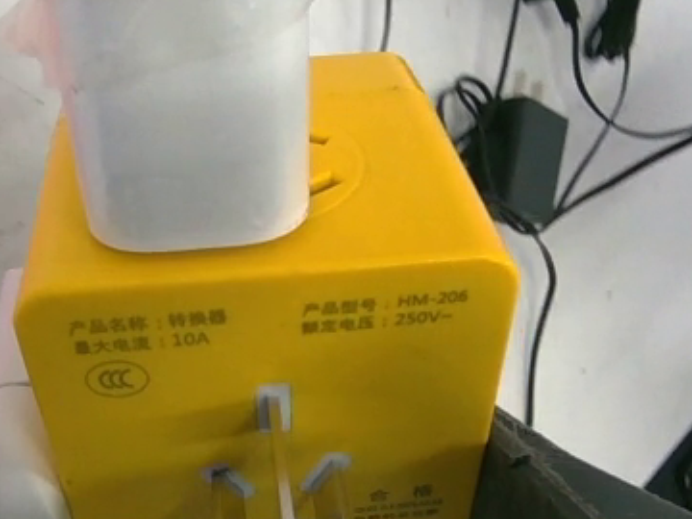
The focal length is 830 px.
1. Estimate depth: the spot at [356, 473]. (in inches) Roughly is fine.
4
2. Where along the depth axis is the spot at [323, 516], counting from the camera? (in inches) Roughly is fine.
4
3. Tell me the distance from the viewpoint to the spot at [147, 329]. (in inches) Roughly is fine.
4
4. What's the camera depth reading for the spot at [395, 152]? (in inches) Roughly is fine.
4
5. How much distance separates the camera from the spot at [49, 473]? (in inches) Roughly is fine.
4
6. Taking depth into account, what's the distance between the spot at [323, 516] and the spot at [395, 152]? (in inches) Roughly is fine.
2
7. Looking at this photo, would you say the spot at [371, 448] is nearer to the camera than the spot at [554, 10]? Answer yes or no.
Yes
